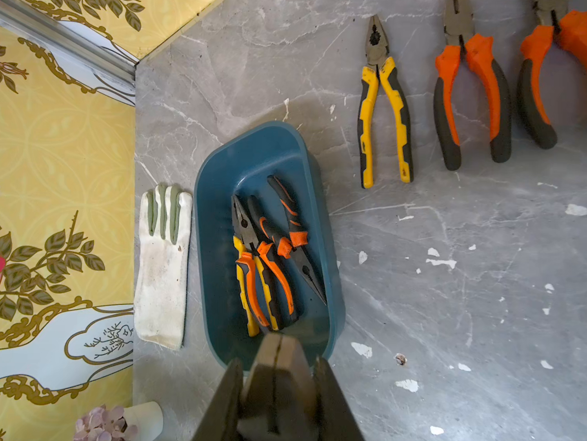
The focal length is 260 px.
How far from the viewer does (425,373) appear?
25.5cm

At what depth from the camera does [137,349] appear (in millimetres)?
463

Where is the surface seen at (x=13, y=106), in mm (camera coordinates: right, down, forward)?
(-487, -184, 423)

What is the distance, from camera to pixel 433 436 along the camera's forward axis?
0.247 m

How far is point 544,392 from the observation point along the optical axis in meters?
0.218

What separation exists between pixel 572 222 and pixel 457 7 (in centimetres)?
20.0

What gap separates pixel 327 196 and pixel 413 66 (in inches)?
5.99

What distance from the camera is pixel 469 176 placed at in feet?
0.836

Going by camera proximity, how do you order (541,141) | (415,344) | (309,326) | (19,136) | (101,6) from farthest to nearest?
(101,6) > (19,136) > (309,326) > (415,344) > (541,141)

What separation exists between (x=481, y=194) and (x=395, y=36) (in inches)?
7.12

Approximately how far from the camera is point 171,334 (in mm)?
413

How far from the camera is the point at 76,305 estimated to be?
0.461m

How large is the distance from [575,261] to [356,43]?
0.925 ft

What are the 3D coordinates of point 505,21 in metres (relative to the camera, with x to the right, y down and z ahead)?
(0.188, -0.167, 0.255)

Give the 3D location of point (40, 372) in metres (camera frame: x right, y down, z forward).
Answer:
(-0.422, 0.235, 0.405)

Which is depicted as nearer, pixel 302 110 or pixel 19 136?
pixel 302 110

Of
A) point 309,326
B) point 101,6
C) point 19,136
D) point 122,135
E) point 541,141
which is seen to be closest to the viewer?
point 541,141

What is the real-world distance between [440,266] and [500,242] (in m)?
0.049

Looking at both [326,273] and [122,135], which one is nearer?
[326,273]

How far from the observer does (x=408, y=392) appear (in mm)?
259

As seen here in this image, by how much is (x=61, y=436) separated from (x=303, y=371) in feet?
2.003

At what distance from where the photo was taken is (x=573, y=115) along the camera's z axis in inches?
8.93

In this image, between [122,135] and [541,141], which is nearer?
[541,141]
